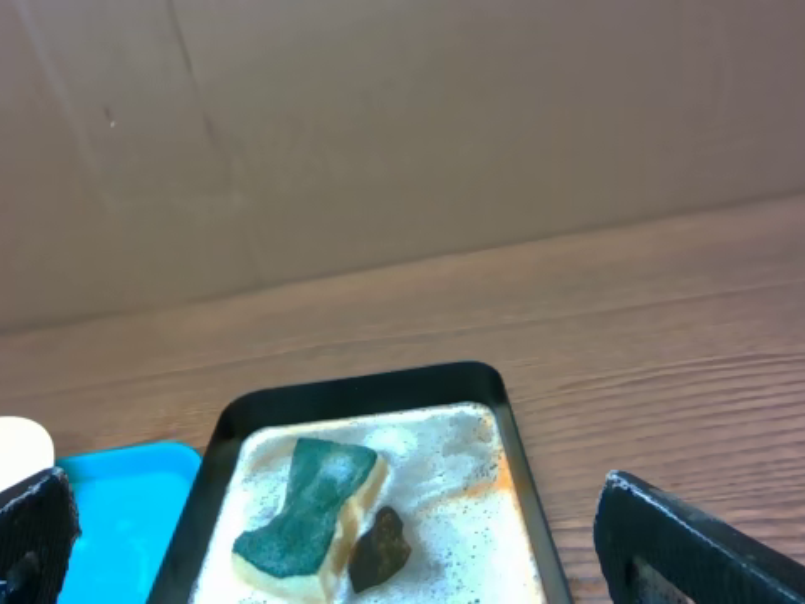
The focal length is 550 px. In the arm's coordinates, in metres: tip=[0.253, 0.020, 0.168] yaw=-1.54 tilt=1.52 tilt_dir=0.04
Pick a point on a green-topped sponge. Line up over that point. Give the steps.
Green-topped sponge: at (290, 554)
Spot straight below the gripper: below the picture
Offset right in the picture ≈ -0.056 m
Offset up in the picture ≈ 0.111 m
Picture right, in the arm's axes = (cos(yaw), sin(yaw)) = (cos(-1.54), sin(-1.54)) = (0.031, -1.000)
Picture up, in the arm's axes = (-sin(yaw), cos(yaw)) = (1.000, 0.031)
Move = offset right × picture right + offset up × picture up = -0.056 × (0.031, -1.000) + 0.111 × (1.000, 0.031) = (0.109, 0.059) m
Goal = tip + move = (0.253, 0.020) + (0.109, 0.059) = (0.362, 0.079) m
Distance to move = √(0.109² + 0.059²) = 0.124 m
Lined up to begin with (within 0.02 m)? 0.124 ≥ 0.02, so no
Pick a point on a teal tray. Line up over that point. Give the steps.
Teal tray: at (129, 480)
Spot straight below the gripper: below the picture
Offset right in the picture ≈ -0.191 m
Offset up in the picture ≈ 0.217 m
Picture right, in the arm's axes = (cos(yaw), sin(yaw)) = (cos(-1.54), sin(-1.54)) = (0.031, -1.000)
Picture up, in the arm's axes = (-sin(yaw), cos(yaw)) = (1.000, 0.031)
Move = offset right × picture right + offset up × picture up = -0.191 × (0.031, -1.000) + 0.217 × (1.000, 0.031) = (0.211, 0.198) m
Goal = tip + move = (0.253, 0.020) + (0.211, 0.198) = (0.464, 0.218) m
Distance to move = √(0.211² + 0.198²) = 0.289 m
Lined up to begin with (within 0.02 m)? 0.289 ≥ 0.02, so no
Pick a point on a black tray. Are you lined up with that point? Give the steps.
Black tray: at (455, 383)
Spot straight below the gripper: below the picture
Offset right in the picture ≈ 0.047 m
Offset up in the picture ≈ 0.230 m
Picture right, in the arm's axes = (cos(yaw), sin(yaw)) = (cos(-1.54), sin(-1.54)) = (0.031, -1.000)
Picture up, in the arm's axes = (-sin(yaw), cos(yaw)) = (1.000, 0.031)
Move = offset right × picture right + offset up × picture up = 0.047 × (0.031, -1.000) + 0.230 × (1.000, 0.031) = (0.231, -0.040) m
Goal = tip + move = (0.253, 0.020) + (0.231, -0.040) = (0.484, -0.020) m
Distance to move = √(0.231² + (-0.040)²) = 0.234 m
Lined up (within 0.02 m)? 0.234 ≥ 0.02, so no
